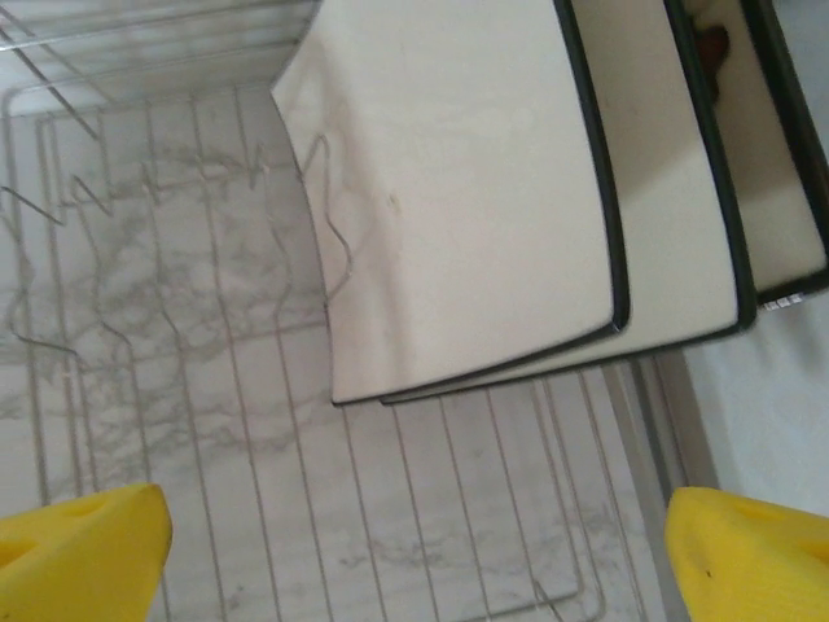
estimated depth of the dish rack at [196, 390]:
33.5 centimetres
the dish rack at [196, 390] offset left or right:
left by 14.7 centimetres
